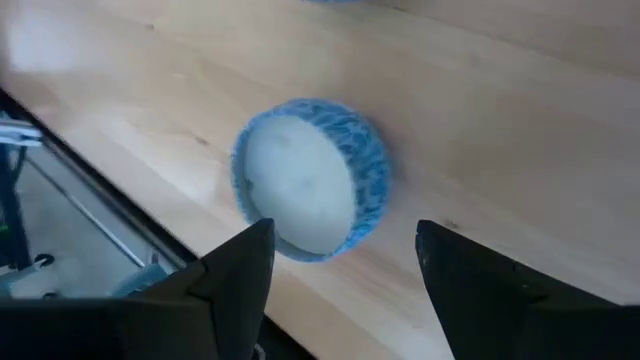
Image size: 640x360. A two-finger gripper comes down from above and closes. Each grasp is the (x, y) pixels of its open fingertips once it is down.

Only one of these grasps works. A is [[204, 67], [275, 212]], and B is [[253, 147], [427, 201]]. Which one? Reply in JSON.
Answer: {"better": "B", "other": "slips"}

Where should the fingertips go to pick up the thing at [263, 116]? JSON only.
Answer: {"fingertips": [[288, 83], [373, 253]]}

